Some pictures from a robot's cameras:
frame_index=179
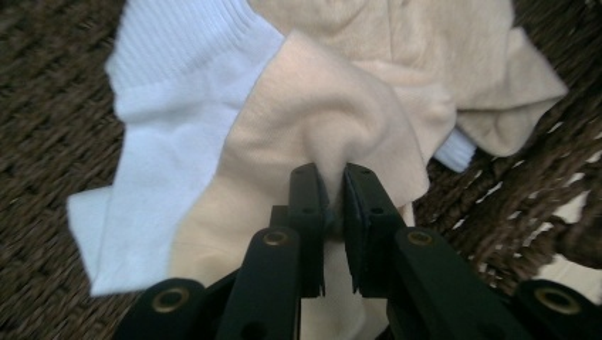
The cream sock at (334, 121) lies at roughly 0.104 meters from the camera.
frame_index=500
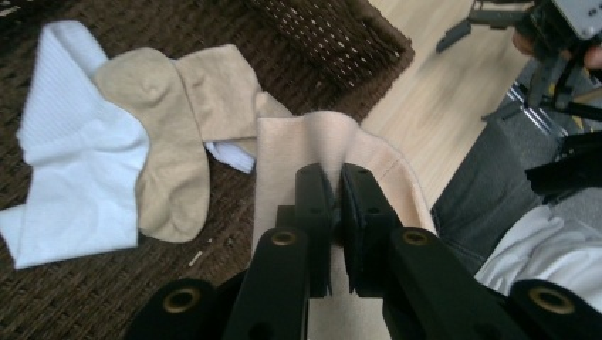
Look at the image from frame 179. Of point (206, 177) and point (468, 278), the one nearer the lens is point (468, 278).
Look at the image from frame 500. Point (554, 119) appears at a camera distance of 1.286 meters.
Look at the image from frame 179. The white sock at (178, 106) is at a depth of 0.139 meters.
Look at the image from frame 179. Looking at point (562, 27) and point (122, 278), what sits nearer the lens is point (122, 278).
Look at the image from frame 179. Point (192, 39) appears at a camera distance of 0.132 meters.
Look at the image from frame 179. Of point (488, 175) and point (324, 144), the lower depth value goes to point (324, 144).
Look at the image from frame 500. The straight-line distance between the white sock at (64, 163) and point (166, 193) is 0.081 meters.
